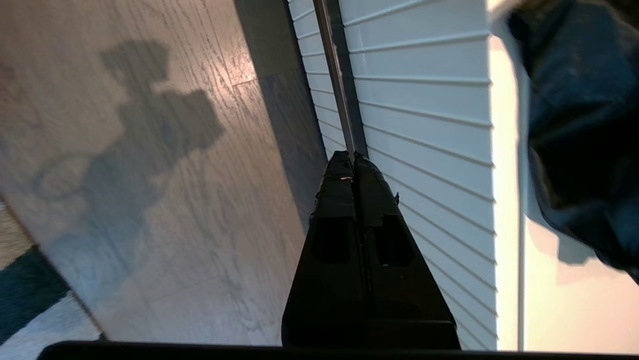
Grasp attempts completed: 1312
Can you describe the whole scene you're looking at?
My black gripper reaches towards a dark strip that runs along a pale, ribbed surface. On the left is a wood-look floor with a shadow cast across it and part of a patterned rug at the edge. On the right, dark blue fabric is in view near a pale wall.
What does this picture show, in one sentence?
It shows my black gripper in front of a pale ribbed panel with a dark strip running along it, next to a wood-look floor.
Tell me which of the point at pixel (x=340, y=90) and point (x=510, y=199) is more distant from the lens.
the point at pixel (x=340, y=90)
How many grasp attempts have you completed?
1312 grasp attempts
Let me know the depth of point (x=406, y=151). (Unit: centimeters)
24.3 cm
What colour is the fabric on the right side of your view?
The fabric is dark blue.
